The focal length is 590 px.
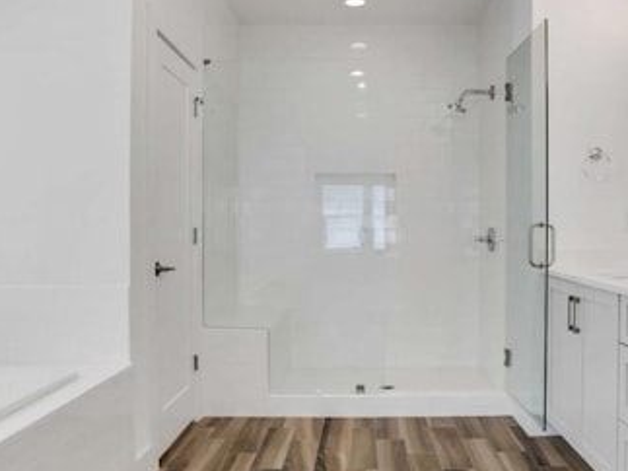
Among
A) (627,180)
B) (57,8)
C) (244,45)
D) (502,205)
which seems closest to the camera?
(57,8)

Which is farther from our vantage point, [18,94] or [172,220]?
[172,220]

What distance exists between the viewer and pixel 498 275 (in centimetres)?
383

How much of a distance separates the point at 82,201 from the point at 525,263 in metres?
2.19

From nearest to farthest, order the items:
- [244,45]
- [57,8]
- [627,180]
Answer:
[57,8] < [627,180] < [244,45]

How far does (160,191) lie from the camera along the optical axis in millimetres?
2923

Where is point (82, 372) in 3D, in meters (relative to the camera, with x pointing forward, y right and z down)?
(2.37, -0.88, 0.53)

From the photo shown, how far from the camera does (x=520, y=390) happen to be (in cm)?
326

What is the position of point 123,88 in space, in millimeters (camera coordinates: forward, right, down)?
(2501, -768, -600)

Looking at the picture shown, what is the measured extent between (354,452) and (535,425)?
3.23 feet

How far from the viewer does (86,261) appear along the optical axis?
2519mm

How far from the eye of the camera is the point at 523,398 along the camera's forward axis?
3184mm

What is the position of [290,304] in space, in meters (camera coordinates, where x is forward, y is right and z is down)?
(4.30, -0.15, 0.50)

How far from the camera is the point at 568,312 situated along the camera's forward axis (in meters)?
2.73

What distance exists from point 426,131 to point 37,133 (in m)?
2.80

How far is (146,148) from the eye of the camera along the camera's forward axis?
8.83 feet

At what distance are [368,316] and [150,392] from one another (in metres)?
2.01

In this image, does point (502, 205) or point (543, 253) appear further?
point (502, 205)

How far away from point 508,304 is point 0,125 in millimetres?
2780

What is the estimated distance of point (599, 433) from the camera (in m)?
2.40

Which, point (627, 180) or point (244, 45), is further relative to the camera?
point (244, 45)

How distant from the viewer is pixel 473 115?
4.37 metres

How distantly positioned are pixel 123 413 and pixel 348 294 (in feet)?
7.51
